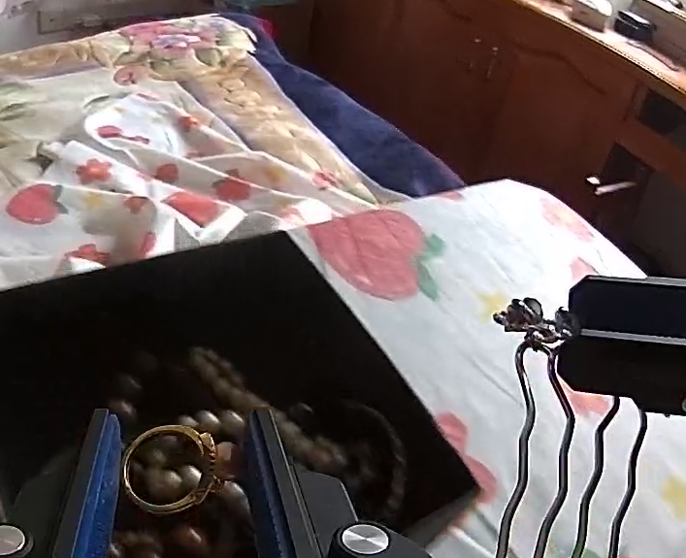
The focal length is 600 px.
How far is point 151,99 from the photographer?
98.9cm

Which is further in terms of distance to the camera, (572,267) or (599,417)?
(572,267)

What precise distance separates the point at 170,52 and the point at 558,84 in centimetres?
88.2

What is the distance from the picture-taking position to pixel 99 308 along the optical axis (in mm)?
197

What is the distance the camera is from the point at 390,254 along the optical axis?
33.6 centimetres

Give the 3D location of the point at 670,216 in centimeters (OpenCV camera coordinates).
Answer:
(90.5, -15.9, 144.0)

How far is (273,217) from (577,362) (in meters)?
0.501

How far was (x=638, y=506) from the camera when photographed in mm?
247

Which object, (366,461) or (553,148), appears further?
(553,148)

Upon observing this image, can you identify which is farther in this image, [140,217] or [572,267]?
[140,217]

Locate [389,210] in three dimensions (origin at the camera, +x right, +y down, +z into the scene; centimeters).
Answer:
(3.0, -4.2, 37.0)

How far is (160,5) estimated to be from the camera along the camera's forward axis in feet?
6.127

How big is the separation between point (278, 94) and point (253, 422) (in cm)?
104.2

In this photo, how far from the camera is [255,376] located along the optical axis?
0.785 feet

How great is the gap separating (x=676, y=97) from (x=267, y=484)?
130.6cm

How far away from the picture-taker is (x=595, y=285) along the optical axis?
0.172 meters

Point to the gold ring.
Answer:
(171, 467)

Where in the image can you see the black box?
(27, 385)

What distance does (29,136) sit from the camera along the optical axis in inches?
32.54
